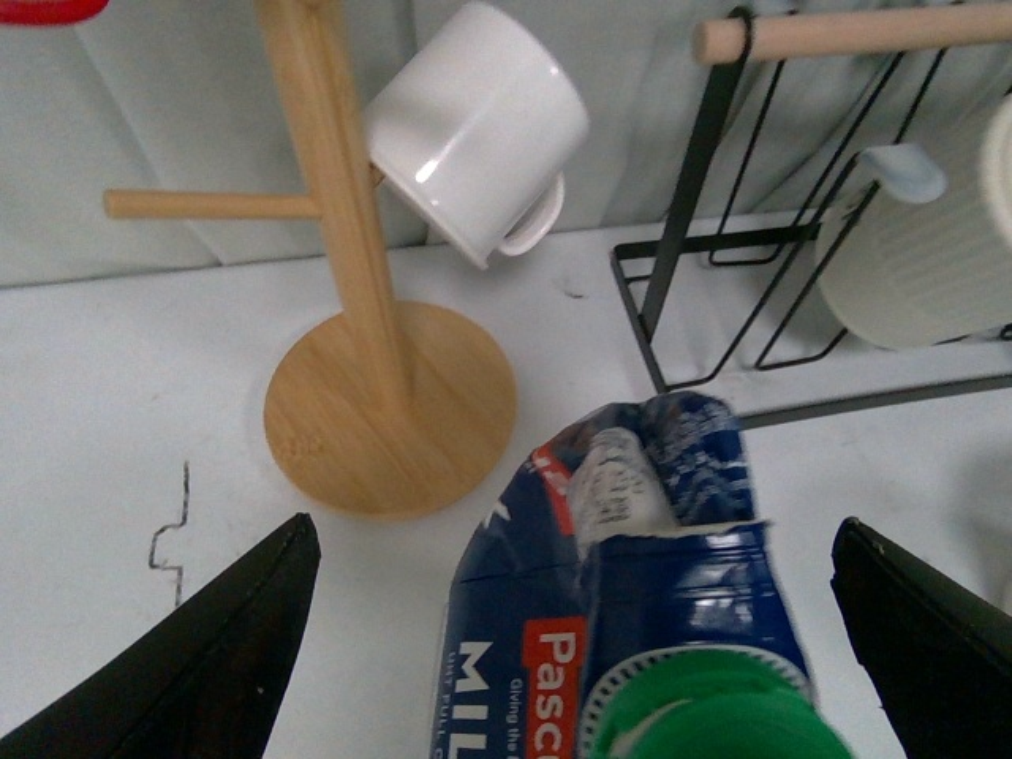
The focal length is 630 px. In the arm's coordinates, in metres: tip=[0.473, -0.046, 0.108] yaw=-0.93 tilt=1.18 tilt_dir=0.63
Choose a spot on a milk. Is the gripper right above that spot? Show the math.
Milk: pixel (633, 585)
Where the gripper would land: (560, 522)
Offset right in the picture ≈ 0.005 m
Offset up in the picture ≈ -0.018 m
Picture right, in the arm's axes = (cos(yaw), sin(yaw)) = (cos(-0.93), sin(-0.93)) = (0.598, -0.802)
Picture up, in the arm's axes = (-sin(yaw), cos(yaw)) = (0.802, 0.598)
Move = offset right · picture right + offset up · picture up = 0.005 · (0.598, -0.802) + (-0.018) · (0.802, 0.598) = (-0.011, -0.015) m
Goal = tip + move = (0.473, -0.046) + (-0.011, -0.015) = (0.462, -0.061) m
Length of the move = √((-0.011)² + (-0.015)²) = 0.019 m
Lined up (within 0.02 m)? 0.019 < 0.02, so yes
